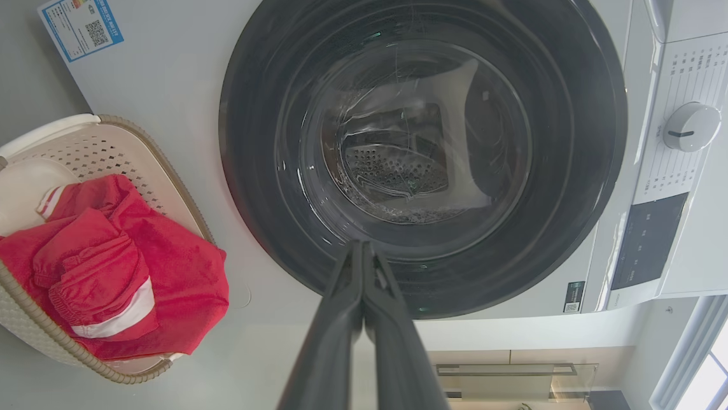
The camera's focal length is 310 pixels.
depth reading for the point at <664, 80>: 29 centimeters
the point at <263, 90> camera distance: 32 centimeters
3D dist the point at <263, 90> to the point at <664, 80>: 39 centimeters
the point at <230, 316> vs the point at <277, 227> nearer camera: the point at <277, 227>
